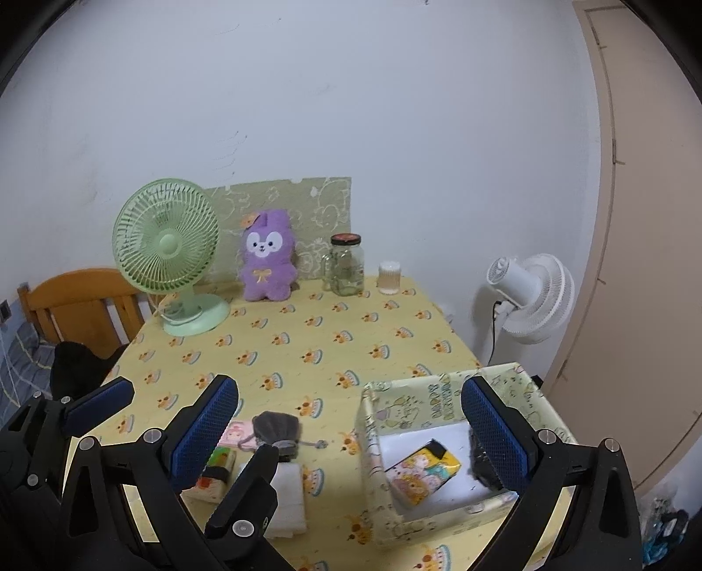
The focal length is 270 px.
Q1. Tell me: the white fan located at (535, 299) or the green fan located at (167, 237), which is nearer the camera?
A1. green fan

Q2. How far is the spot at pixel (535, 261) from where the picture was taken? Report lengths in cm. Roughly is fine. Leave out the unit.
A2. 69

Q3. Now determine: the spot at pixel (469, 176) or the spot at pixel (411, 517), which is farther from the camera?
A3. spot at pixel (469, 176)

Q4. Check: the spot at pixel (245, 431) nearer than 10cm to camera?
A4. nope

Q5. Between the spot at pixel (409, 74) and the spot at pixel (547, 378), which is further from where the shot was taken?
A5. spot at pixel (547, 378)

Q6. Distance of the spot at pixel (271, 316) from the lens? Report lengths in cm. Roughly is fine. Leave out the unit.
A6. 57

